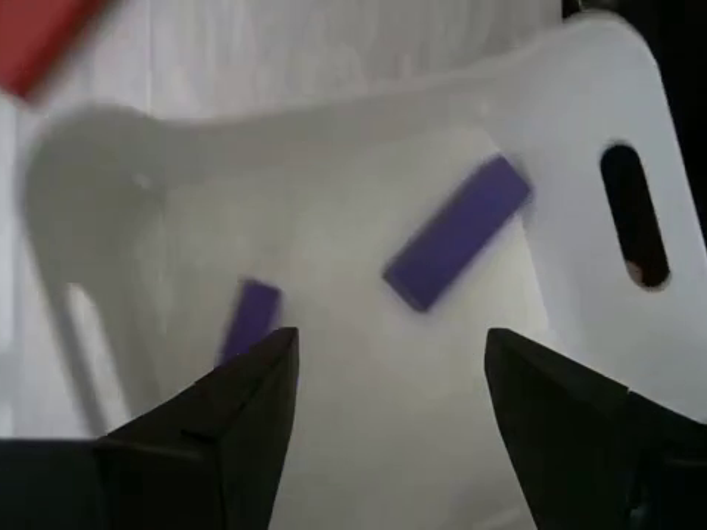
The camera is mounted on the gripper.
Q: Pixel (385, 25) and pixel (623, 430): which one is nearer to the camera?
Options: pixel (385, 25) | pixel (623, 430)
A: pixel (623, 430)
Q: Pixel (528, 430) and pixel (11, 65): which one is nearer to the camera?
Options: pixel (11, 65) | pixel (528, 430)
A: pixel (528, 430)
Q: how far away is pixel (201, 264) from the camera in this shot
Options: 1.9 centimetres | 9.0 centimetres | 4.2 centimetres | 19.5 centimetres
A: 19.5 centimetres
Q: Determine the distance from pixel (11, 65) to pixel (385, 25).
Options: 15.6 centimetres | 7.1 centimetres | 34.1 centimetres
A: 15.6 centimetres
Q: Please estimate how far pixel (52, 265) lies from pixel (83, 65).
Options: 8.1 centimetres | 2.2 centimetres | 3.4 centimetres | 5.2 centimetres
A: 8.1 centimetres
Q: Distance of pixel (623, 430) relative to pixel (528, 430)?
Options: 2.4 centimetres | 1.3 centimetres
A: 2.4 centimetres
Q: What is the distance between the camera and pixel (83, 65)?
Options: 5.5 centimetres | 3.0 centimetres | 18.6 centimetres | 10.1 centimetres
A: 18.6 centimetres
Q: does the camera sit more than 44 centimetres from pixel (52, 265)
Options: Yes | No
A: No
